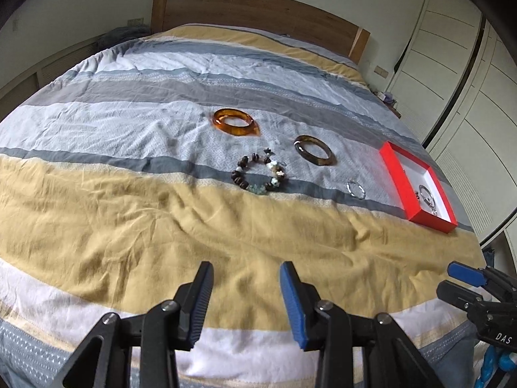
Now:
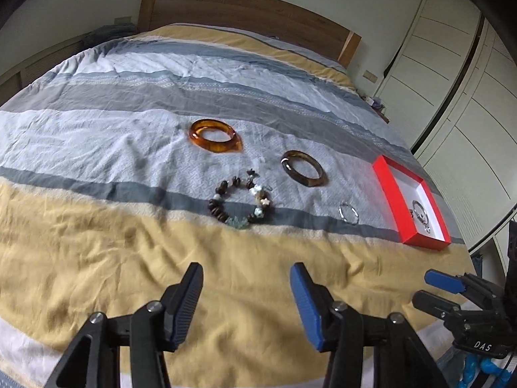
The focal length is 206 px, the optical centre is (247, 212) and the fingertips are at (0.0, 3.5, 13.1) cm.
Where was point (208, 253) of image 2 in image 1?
[232, 211]
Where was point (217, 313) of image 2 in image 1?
[238, 260]
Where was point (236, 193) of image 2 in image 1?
[255, 167]
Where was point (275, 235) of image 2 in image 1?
[289, 200]
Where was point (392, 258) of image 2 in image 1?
[398, 231]
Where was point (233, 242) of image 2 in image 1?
[253, 203]
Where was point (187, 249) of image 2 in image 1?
[214, 208]
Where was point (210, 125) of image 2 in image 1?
[230, 114]
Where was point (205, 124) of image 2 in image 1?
[226, 113]
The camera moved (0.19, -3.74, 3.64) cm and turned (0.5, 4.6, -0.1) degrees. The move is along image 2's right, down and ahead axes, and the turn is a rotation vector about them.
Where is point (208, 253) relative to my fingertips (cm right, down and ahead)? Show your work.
Match in image 1: (232, 211)
Lens distortion: small
With the camera's turn undone = (232, 211) rotated by (-0.5, -4.6, 0.1) degrees = (215, 213)
Disparity in y = 213 − 253 = -40 px
Pixels from centre = 213 − 212 = 1 px
Depth = (focal length × move down − pixels from centre × move ahead) / disparity = (206 × (-3.74) − 1 × 3.64) / (-40) = (-770.44 − 3.64) / (-40) = -774.08 / (-40) = 19.4 cm
Right of the camera ≈ -3.8 cm
Down from the camera ≈ 4.0 cm
Offset = (right, down, depth) − fingertips = (-3.8, 4.0, 19.4) − (0.0, 3.5, 13.1) = (-3.8, 0.5, 6.3) cm
Between the fingers? no
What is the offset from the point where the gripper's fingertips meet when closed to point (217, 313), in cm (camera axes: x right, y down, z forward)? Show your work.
Match in image 1: (238, 260)
Lens distortion: too large to triangulate
Depth ≈ 15.5 cm
Right of the camera ≈ -2.5 cm
Down from the camera ≈ 8.4 cm
Offset = (right, down, depth) − fingertips = (-2.5, 8.4, 15.5) − (0.0, 3.5, 13.1) = (-2.5, 4.9, 2.4) cm
Between the fingers? no
